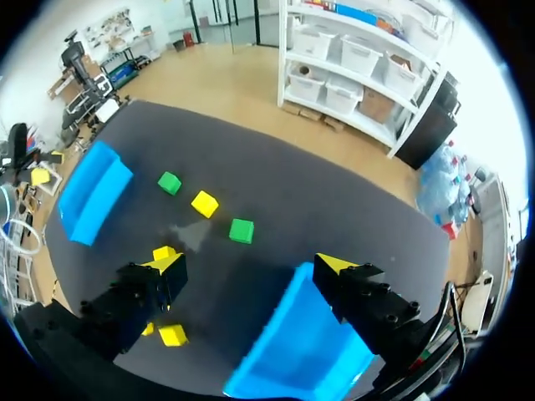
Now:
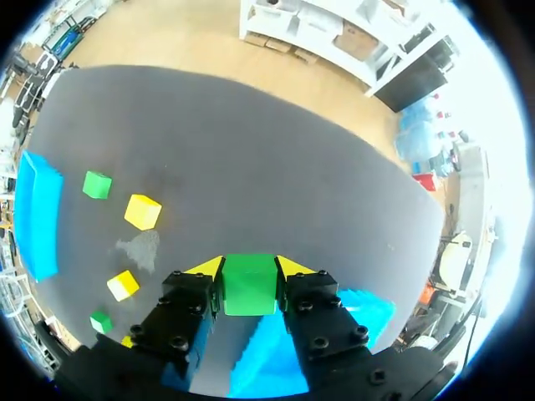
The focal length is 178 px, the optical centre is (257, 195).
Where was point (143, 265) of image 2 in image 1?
[190, 246]
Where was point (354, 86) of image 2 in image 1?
[377, 150]
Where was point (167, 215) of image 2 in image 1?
[221, 212]
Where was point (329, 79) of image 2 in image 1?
[355, 144]
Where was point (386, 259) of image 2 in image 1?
[388, 268]
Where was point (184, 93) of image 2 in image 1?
[242, 139]
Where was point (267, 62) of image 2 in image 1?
[301, 128]
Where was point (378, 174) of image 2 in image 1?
[375, 199]
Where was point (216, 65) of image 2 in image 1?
[258, 128]
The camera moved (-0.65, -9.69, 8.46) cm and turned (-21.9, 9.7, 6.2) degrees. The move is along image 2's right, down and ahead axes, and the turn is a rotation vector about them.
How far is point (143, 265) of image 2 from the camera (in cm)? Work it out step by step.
In image 1: (190, 246)
Lens distortion: too large to triangulate
Depth: about 18.4 cm
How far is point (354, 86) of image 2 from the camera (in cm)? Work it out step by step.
In image 1: (377, 150)
Lens distortion: too large to triangulate
Depth: about 104.5 cm
